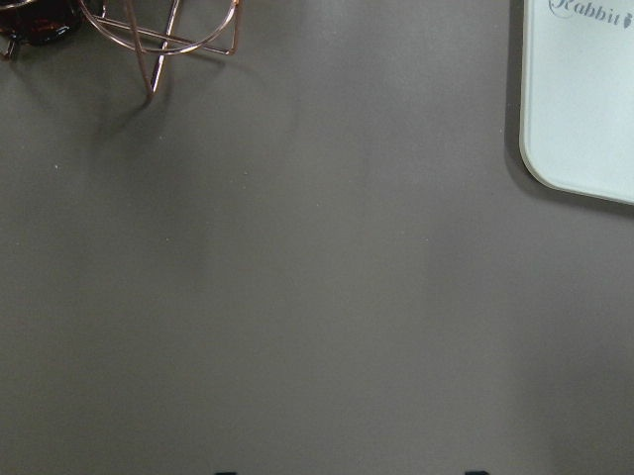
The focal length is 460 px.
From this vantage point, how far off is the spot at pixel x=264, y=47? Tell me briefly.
Roughly 324 mm.

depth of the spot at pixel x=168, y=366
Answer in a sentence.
The camera is 279 mm from the spot at pixel x=168, y=366.

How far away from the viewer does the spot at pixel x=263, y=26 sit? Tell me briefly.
Approximately 326 mm.

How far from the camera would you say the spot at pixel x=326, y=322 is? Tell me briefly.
About 305 mm.

